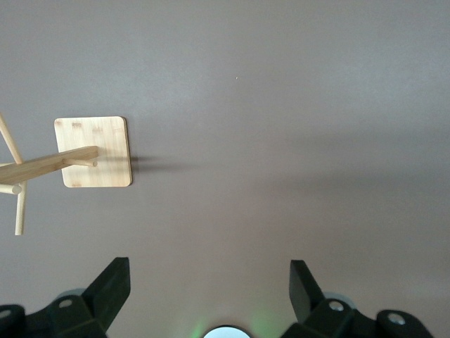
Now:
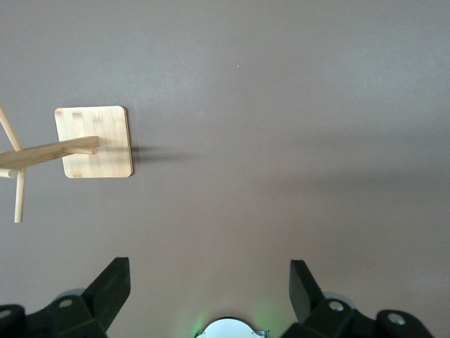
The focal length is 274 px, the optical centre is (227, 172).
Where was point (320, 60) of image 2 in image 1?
[316, 72]
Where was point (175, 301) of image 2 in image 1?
[173, 309]
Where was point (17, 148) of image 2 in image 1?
[19, 161]
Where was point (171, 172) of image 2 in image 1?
[170, 182]
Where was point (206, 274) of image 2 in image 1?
[204, 283]
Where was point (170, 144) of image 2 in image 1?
[169, 154]
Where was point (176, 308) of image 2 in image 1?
[175, 316]
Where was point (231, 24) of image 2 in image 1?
[229, 37]
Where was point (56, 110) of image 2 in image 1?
[56, 120]
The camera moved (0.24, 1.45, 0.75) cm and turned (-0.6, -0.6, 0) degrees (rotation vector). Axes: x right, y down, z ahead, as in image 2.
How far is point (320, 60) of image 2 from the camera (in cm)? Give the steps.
Same point in image 1: (316, 72)
Lens distortion: small
With the camera's turn undone = (316, 72) rotated by (0.6, 0.6, 0) degrees = (320, 68)
Disparity in y = 68 − 60 = 8 px, too small to triangulate
Depth by eye ≈ 55.5 cm
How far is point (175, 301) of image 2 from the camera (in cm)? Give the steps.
Same point in image 1: (173, 309)
Lens distortion: small
With the camera's turn undone = (173, 309) rotated by (0.6, 0.6, 0) degrees = (176, 305)
Disparity in y = 305 − 301 = 4 px, too small to triangulate
Depth by eye ≈ 70.8 cm
